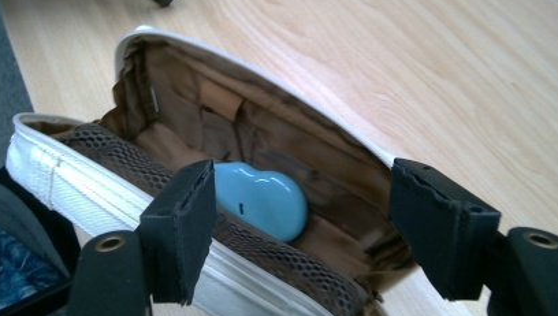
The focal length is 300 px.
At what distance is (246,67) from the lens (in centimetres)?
14.8

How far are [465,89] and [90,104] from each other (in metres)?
0.35

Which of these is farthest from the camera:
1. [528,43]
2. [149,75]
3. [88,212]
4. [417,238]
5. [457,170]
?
[528,43]

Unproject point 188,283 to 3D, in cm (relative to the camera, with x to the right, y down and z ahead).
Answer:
(-2.2, 3.0, 7.1)

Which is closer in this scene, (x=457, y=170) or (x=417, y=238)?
(x=417, y=238)

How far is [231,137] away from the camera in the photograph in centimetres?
19.9

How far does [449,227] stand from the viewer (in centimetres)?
7.0

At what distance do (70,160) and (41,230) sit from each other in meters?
0.18

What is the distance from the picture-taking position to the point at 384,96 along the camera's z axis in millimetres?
286

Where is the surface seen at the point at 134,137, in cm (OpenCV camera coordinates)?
(-11.3, -1.6, 23.1)

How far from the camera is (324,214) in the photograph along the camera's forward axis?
0.21 m

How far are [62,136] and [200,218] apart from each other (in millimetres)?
138

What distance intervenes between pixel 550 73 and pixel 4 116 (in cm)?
131.2

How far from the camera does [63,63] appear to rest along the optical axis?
26.9 centimetres

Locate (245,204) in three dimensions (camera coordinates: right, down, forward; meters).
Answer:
(-0.023, 0.032, 0.205)

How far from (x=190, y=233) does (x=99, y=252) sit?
0.064 ft

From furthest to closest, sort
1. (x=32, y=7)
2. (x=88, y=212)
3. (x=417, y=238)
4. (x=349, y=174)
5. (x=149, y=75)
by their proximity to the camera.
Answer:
1. (x=32, y=7)
2. (x=149, y=75)
3. (x=349, y=174)
4. (x=88, y=212)
5. (x=417, y=238)

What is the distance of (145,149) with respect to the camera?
0.23 m

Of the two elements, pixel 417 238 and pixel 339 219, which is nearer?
pixel 417 238

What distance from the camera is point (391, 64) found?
0.997ft

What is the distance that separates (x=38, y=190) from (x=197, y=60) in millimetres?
100

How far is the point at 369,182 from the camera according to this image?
0.509 ft
